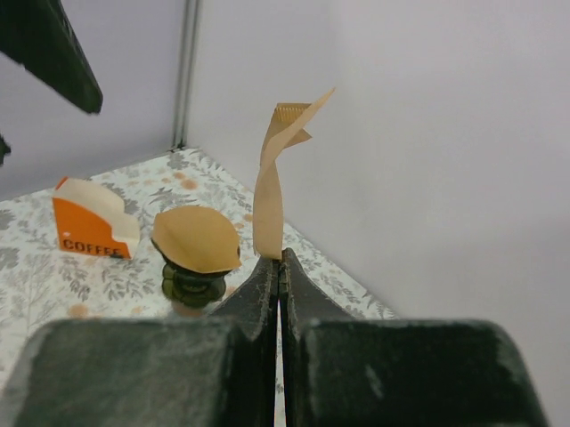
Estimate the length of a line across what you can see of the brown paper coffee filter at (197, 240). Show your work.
True size ≈ 10.4 cm
Edges: (152, 240), (239, 240)
Size in pixels = 239 - 152 = 87 px
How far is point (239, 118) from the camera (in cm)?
85.0
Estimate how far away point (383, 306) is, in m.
0.755
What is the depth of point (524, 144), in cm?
50.1
